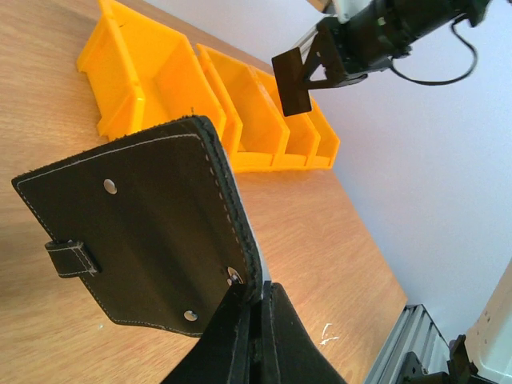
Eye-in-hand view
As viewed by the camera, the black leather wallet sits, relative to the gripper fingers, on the left.
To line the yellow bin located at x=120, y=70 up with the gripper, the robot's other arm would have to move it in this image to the right.
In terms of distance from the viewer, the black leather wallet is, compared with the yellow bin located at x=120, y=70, closer.
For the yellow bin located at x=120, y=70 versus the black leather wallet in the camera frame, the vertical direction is up.
